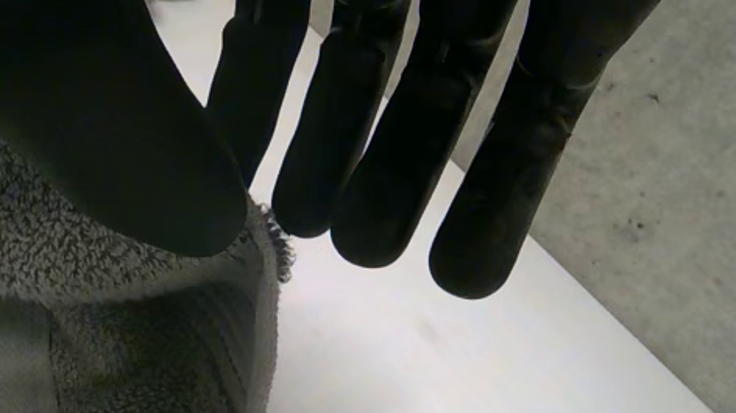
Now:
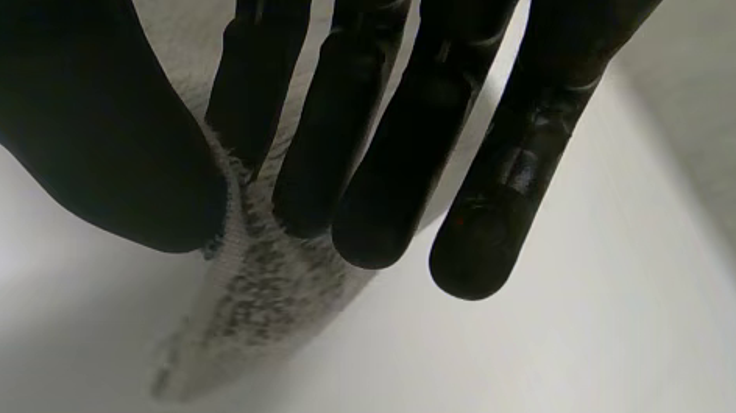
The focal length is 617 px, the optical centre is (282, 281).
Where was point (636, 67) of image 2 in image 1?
[679, 315]
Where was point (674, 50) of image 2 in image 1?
[716, 295]
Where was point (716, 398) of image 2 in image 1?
out of view
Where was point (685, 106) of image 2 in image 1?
out of view
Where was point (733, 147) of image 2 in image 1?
out of view
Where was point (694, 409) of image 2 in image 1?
out of view
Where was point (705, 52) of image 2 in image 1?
out of view
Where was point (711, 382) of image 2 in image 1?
out of view
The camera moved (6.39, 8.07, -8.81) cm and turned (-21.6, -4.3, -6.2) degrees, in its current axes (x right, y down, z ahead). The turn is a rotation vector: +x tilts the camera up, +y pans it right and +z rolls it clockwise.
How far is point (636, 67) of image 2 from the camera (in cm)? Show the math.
Match in image 1: (679, 315)
Lens distortion: small
Corrected for the turn = (679, 315) rotated by (21.6, 4.3, 6.2) degrees = (772, 122)
Shift in x = 772 − 636 = 136 px
Pixels from centre = 772 − 282 = 490 px
Depth = (focal length × move right − pixels from centre × move ahead) / shift = (617 × 6.39 − 490 × (-8.81)) / 136 = (3942.63 − (-4316.9)) / 136 = 8259.53 / 136 = 60.7 cm
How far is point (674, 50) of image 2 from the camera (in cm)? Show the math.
Match in image 1: (716, 295)
Lens distortion: small
Corrected for the turn = (716, 295) rotated by (21.6, 4.3, 6.2) degrees = (824, 104)
Shift in x = 824 − 674 = 150 px
Pixels from centre = 824 − 282 = 542 px
Depth = (focal length × move right − pixels from centre × move ahead) / shift = (617 × 6.39 − 542 × (-8.81)) / 150 = (3942.63 − (-4775.02)) / 150 = 8717.65 / 150 = 58.1 cm
